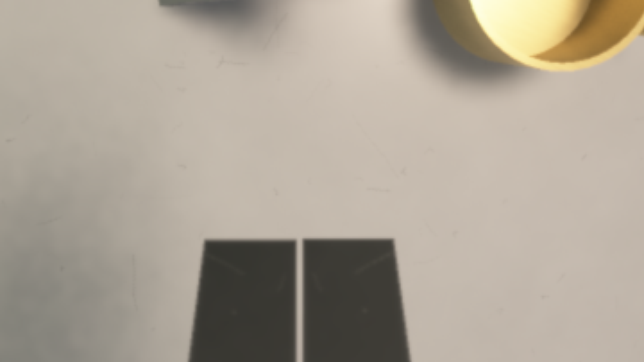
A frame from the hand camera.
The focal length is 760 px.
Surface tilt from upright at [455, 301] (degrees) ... 90
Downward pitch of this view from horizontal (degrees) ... 78
